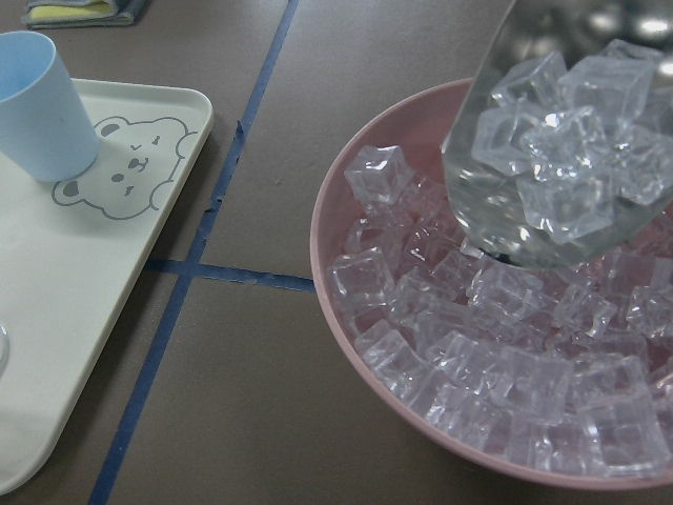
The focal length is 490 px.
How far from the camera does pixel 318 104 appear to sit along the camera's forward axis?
39.9cm

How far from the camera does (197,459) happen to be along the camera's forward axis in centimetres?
26.1

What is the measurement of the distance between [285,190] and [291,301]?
0.294 ft

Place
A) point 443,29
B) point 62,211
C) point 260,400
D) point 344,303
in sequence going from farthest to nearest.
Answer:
1. point 443,29
2. point 62,211
3. point 260,400
4. point 344,303

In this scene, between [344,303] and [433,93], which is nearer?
[344,303]

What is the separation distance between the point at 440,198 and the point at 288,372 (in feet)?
0.429

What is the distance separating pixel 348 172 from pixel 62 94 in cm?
22.4

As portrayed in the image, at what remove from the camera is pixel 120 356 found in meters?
0.295

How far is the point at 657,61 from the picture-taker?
6.81 inches

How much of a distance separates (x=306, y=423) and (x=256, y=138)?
0.731ft

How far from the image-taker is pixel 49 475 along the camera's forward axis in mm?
261

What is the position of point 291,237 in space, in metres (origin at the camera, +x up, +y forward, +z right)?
(0.012, 0.332, -0.031)

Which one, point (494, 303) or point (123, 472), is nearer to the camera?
point (494, 303)

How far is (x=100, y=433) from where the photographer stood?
0.889 ft

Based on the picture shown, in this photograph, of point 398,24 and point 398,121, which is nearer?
point 398,121

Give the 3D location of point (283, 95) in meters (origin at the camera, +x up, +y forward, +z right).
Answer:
(0.134, 0.408, -0.045)

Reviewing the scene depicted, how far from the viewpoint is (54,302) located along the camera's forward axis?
12.45 inches

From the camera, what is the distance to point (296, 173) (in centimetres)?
36.2

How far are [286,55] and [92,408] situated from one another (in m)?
0.323

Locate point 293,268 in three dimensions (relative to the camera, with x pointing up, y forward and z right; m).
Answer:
(-0.009, 0.319, -0.028)

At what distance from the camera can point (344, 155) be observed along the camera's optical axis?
0.237 meters

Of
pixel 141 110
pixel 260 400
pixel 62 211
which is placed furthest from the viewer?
pixel 141 110

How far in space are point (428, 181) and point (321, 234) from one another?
0.077 m
